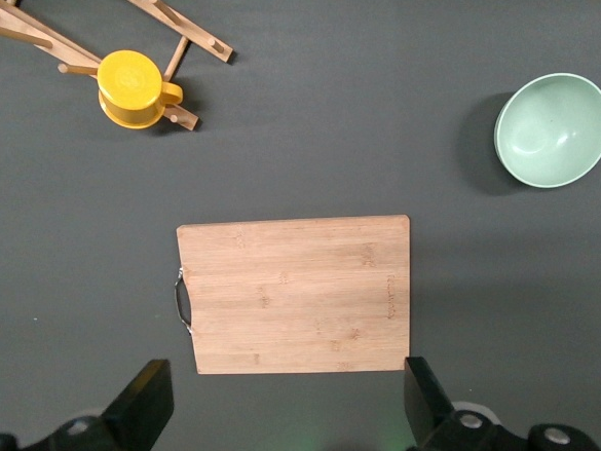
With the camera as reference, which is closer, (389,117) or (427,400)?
(427,400)

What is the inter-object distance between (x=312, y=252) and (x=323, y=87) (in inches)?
8.89

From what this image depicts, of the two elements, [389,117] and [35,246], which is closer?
[389,117]

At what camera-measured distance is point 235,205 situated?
0.577m

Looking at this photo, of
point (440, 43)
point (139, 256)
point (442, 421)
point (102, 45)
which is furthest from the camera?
point (139, 256)

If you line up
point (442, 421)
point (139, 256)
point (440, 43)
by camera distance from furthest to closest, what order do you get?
point (139, 256)
point (440, 43)
point (442, 421)

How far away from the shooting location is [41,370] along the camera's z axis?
0.661 meters

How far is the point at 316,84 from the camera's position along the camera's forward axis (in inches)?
21.01

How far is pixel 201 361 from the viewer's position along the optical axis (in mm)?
627

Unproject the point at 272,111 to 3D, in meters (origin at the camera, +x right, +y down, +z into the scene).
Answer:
(-0.037, -0.155, 0.545)

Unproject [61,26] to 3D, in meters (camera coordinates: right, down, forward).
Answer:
(-0.319, -0.266, 0.544)

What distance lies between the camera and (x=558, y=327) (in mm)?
576

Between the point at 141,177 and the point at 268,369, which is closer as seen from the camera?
the point at 141,177

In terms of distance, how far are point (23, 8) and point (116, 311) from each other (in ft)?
1.434

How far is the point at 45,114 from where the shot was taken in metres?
0.572

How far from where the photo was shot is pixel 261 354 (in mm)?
616

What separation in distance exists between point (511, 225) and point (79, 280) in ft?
2.129

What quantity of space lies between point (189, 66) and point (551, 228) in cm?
54.9

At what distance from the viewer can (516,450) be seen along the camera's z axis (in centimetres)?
9.7

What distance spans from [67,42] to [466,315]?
67.1cm

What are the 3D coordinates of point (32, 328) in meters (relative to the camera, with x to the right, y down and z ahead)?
(-0.430, 0.165, 0.646)

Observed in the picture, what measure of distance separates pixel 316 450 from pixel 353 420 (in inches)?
3.35

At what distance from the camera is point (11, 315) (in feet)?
2.111
